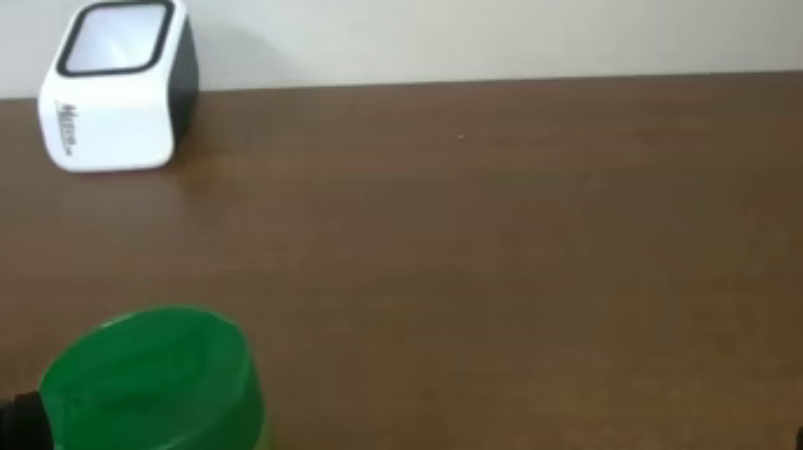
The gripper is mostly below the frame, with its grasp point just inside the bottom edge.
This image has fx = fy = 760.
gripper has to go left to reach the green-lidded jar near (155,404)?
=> Yes.
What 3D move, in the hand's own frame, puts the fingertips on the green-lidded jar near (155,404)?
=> 0.074 meters to the left; 0.084 meters down; 0.101 meters forward.
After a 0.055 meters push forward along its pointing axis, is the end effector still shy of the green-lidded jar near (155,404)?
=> Yes.
